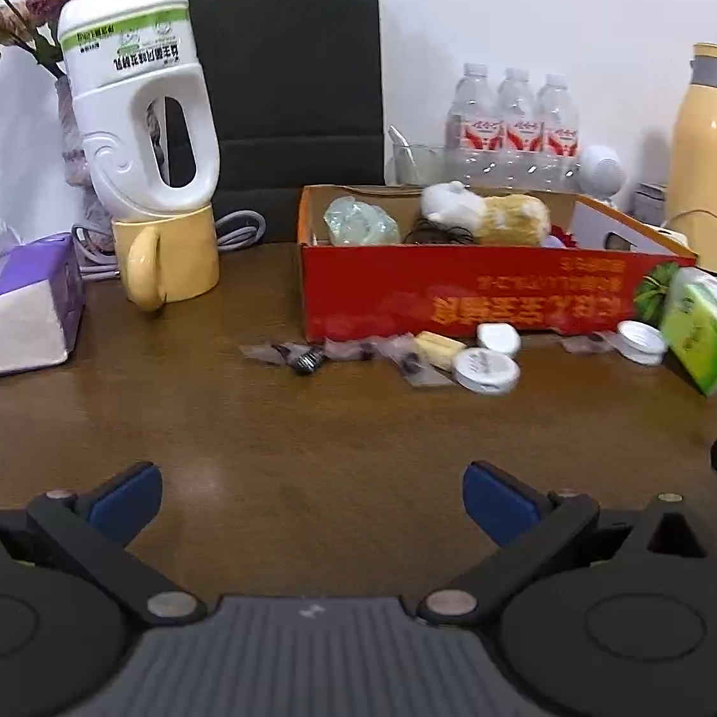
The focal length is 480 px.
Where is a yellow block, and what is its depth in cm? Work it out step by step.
Pixel: (438, 345)
Edge pixels: (414, 338), (454, 358)
Size in pixels = √((454 − 414)² + (358 − 338)²) = 45 px
Actual size ≈ 3.0 cm
Depth = focal length × actual size / size in pixels = 480 × 3.0 / 45 = 32.0 cm
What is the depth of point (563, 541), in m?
0.073
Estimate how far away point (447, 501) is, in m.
0.202
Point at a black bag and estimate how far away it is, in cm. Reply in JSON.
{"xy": [291, 99], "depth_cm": 48.5}
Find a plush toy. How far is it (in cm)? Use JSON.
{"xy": [489, 211], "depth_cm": 44.6}
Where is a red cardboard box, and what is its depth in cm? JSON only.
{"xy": [470, 297], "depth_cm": 31.2}
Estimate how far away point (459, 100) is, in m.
0.556
